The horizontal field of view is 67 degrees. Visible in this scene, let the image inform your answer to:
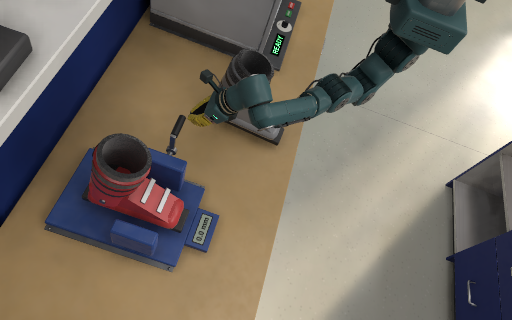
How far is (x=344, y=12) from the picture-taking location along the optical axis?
3.355 metres

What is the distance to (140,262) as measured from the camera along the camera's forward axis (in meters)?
1.092

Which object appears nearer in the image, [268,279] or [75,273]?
[75,273]

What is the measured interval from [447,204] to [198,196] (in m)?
2.035

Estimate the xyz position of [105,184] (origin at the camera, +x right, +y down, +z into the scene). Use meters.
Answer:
(-0.359, 0.058, 0.925)

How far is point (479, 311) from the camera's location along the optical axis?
6.445 ft

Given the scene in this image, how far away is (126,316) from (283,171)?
2.173 feet

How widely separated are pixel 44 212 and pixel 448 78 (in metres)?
3.207

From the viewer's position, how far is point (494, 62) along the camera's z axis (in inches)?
139.08

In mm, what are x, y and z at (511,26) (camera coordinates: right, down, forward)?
(2570, -1343, 3905)

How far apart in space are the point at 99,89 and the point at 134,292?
27.40 inches

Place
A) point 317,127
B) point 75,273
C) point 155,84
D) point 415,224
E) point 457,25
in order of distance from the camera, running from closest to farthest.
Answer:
point 457,25
point 75,273
point 155,84
point 415,224
point 317,127

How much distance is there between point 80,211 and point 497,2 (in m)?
4.605

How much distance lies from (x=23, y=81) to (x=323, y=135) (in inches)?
93.71

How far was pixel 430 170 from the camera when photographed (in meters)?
2.718

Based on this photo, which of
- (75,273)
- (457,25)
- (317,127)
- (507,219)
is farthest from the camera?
(317,127)

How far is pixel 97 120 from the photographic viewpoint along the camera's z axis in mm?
1275

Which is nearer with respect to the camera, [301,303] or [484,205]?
[301,303]

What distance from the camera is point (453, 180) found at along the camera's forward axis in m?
2.612

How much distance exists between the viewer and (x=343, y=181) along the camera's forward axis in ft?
8.185

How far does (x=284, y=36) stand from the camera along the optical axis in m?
1.663

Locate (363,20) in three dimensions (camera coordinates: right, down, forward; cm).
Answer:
(93.2, -120.9, 336.5)

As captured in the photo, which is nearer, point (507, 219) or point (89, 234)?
point (89, 234)
